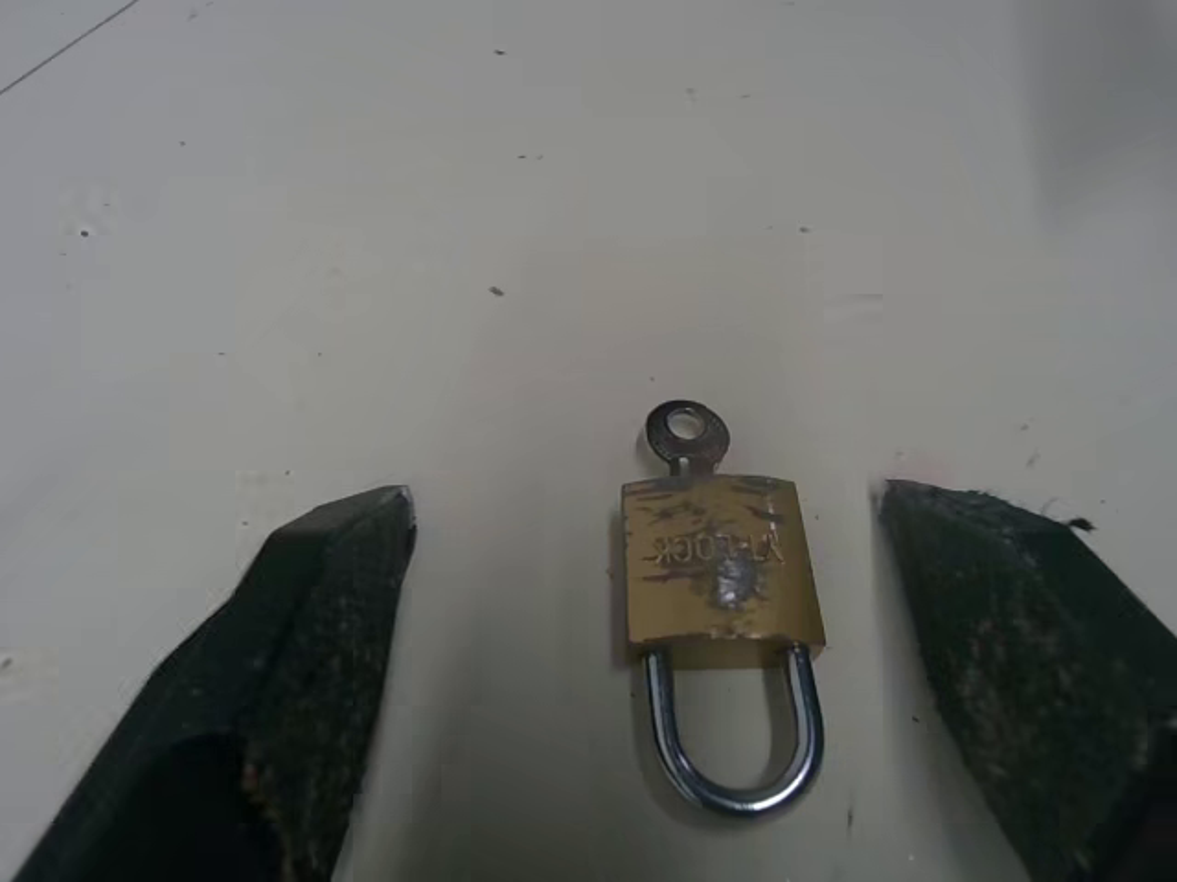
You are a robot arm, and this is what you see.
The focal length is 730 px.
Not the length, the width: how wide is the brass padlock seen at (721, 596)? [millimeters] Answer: About 23 mm.
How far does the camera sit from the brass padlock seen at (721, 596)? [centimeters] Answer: About 8.6 cm.
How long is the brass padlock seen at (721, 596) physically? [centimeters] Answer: About 5.4 cm.
